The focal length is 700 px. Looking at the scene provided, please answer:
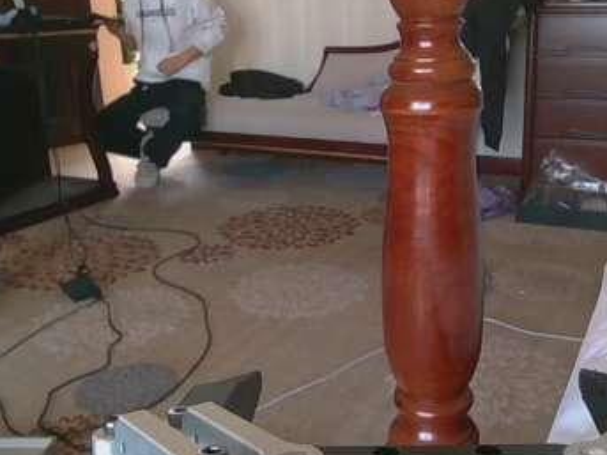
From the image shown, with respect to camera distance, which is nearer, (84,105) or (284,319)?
(284,319)

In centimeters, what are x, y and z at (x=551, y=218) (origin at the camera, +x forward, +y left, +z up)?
(284.2, -104.4, 3.7)

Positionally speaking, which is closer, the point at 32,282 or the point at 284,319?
the point at 284,319

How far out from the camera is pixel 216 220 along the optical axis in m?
3.080

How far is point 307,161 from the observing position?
4.037m

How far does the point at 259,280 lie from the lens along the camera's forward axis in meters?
2.403

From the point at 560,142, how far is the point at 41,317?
7.181ft

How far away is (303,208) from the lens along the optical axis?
126.18 inches

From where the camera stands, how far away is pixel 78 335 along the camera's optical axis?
2076mm

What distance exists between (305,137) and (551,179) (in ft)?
3.889

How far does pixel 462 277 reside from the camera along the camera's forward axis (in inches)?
24.40

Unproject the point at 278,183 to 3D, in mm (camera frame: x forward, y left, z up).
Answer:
(3633, 119, 228)

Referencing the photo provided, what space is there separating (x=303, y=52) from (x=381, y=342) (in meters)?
2.470

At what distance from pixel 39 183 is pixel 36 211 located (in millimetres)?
316

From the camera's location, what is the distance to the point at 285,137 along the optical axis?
136.68 inches

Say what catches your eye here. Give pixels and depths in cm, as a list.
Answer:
- coat stand (430, 130): 58.1 cm

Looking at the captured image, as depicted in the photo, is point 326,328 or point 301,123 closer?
point 326,328

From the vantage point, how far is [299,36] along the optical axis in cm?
399.3
